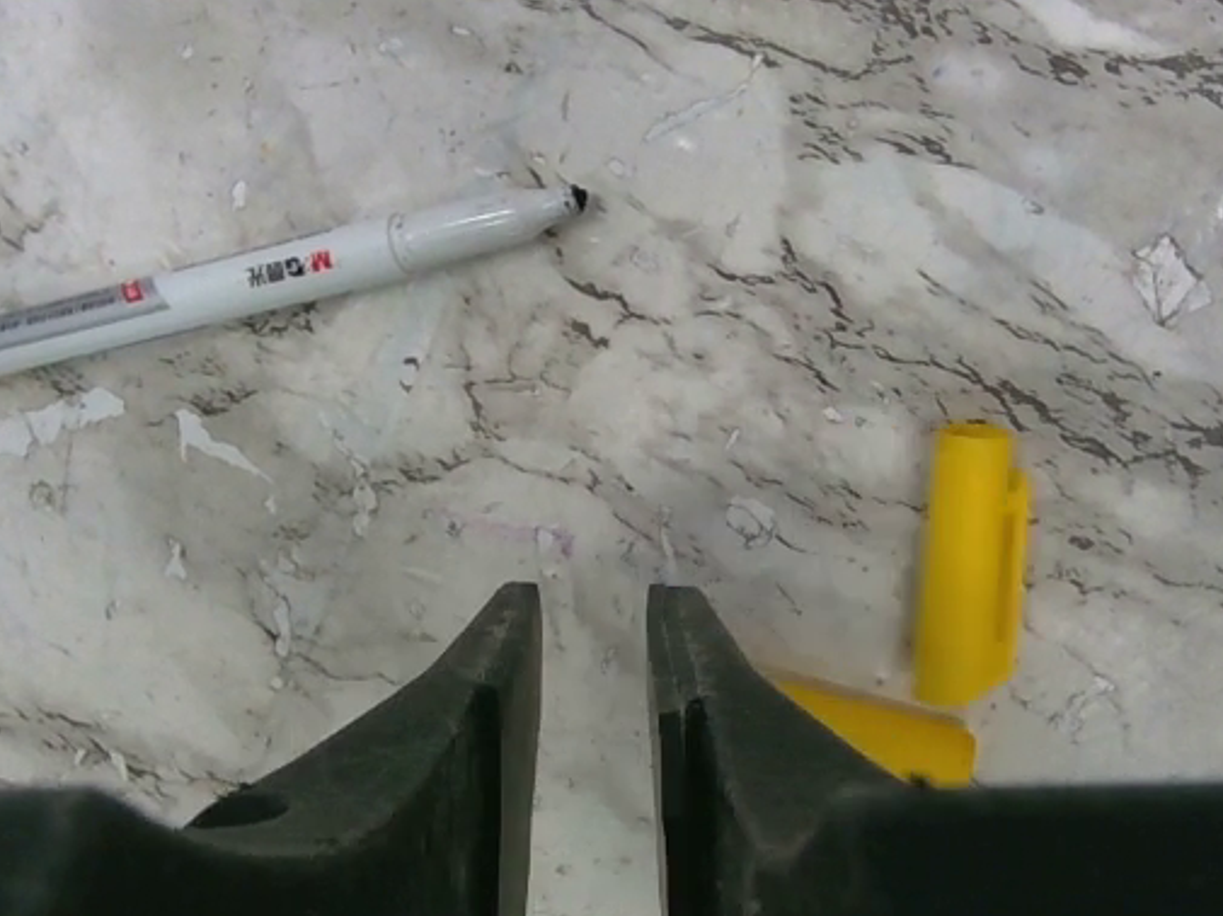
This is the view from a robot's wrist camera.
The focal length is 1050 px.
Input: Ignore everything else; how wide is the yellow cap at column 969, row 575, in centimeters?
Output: 1.5 centimeters wide.
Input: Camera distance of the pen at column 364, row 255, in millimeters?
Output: Somewhere near 161 millimeters.
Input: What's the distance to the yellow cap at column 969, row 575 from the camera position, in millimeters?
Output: 155 millimeters.
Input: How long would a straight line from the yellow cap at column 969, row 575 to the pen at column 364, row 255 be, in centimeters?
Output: approx 10.3 centimeters
